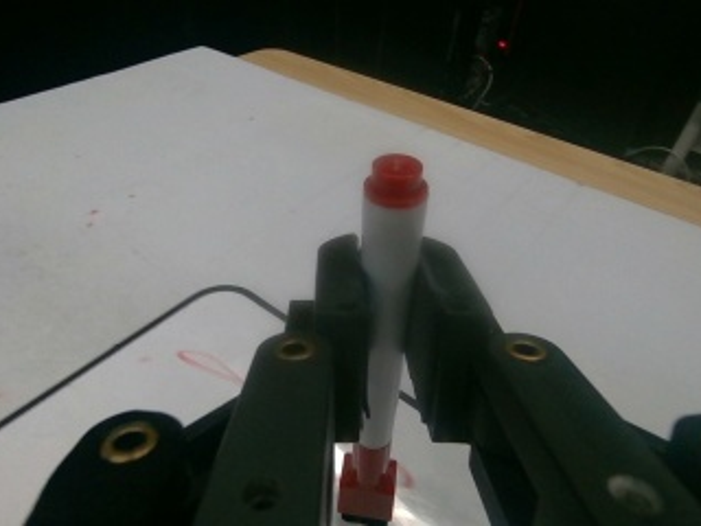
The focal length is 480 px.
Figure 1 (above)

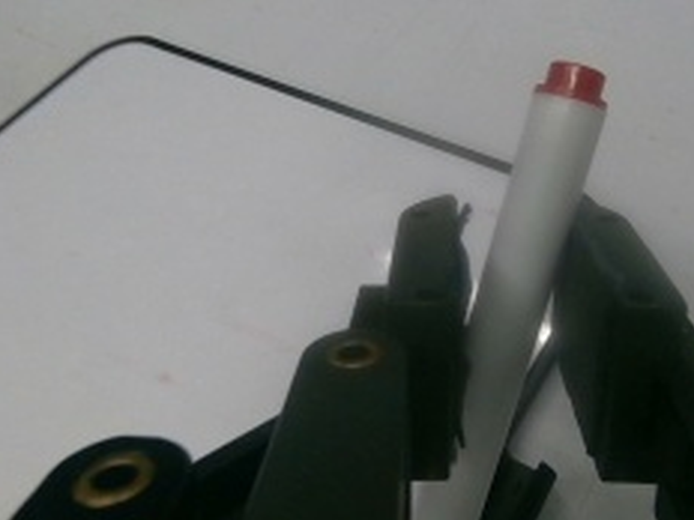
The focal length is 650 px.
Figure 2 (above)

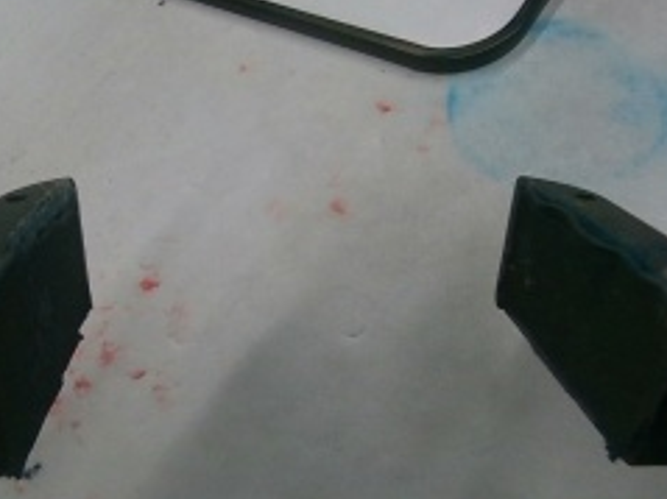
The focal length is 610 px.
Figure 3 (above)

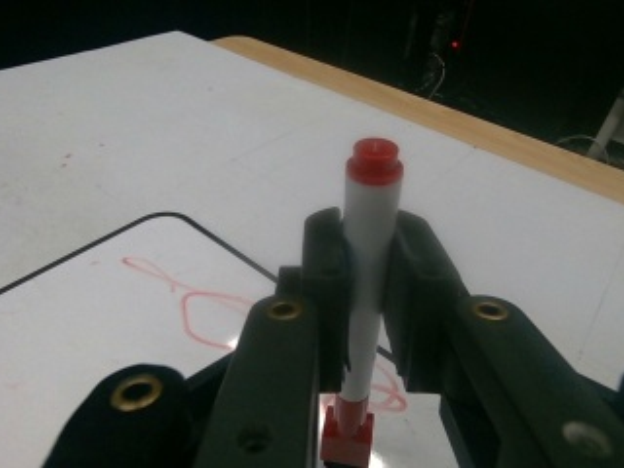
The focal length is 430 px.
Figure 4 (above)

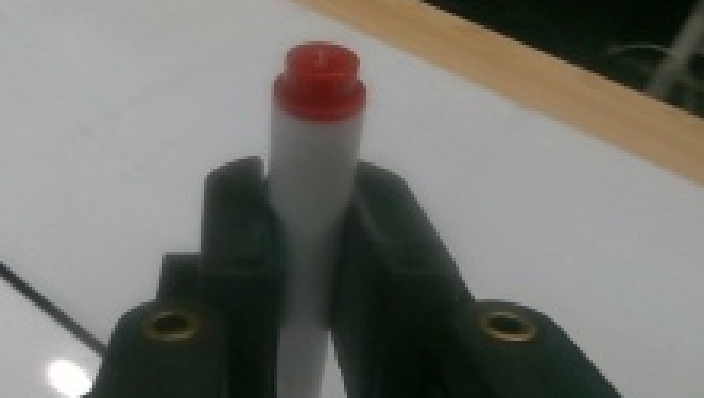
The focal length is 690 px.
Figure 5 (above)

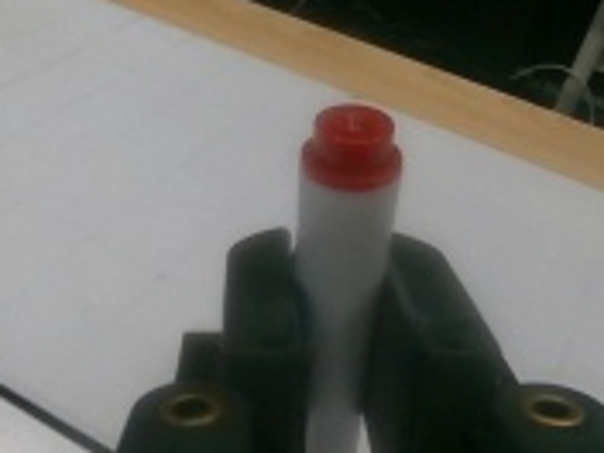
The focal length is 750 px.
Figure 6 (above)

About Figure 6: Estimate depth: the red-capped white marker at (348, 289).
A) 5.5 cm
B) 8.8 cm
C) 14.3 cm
B
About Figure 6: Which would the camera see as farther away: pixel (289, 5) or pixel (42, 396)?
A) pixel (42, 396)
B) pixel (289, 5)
B
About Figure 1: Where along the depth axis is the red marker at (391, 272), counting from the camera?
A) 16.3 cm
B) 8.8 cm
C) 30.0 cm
B
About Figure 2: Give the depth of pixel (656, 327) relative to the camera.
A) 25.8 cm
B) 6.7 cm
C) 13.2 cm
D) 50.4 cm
B
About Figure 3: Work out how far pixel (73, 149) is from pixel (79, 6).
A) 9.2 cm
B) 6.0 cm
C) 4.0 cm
B
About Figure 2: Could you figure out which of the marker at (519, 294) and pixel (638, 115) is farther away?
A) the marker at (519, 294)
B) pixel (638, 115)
B
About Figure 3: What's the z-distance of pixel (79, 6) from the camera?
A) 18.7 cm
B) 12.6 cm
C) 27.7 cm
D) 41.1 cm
A
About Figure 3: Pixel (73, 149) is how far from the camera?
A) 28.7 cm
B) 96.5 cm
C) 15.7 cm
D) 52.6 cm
C
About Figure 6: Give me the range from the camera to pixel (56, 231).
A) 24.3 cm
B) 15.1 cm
A
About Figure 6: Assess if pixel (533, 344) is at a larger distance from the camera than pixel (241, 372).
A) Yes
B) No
A
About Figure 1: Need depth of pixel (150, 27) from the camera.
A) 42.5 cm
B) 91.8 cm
B
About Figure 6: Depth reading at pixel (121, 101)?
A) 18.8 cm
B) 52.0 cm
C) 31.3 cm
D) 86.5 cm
C
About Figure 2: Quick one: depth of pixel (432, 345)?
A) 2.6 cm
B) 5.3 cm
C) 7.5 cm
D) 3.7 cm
C
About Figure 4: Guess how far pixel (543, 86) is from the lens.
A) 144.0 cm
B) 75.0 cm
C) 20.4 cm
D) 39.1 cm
A
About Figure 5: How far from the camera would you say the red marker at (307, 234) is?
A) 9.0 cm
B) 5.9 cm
A
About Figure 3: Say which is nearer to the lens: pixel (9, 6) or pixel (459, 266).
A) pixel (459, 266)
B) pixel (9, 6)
A
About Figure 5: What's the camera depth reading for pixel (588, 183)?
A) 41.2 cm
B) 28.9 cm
B
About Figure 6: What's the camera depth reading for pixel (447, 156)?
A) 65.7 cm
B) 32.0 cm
B
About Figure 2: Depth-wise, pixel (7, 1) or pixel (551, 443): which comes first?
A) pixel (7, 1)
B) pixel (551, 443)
B
